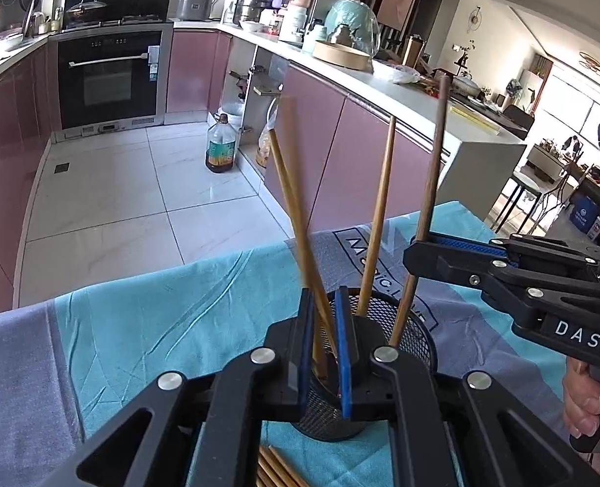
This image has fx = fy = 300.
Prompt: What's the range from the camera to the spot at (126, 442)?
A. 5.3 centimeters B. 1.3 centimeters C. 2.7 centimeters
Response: A.

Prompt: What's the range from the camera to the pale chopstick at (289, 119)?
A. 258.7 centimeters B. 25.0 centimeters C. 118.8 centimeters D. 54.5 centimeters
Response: C.

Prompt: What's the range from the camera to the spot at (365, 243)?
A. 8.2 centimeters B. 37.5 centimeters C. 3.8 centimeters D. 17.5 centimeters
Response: B.

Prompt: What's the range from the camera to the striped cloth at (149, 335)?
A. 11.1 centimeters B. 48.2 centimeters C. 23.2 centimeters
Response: C.

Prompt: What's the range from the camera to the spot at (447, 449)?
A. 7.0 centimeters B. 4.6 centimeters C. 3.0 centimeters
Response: B.

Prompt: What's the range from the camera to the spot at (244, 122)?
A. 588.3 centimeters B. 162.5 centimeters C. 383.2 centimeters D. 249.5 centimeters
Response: B.

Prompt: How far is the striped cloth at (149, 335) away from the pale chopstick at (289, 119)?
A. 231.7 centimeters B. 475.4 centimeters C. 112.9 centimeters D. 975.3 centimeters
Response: C.

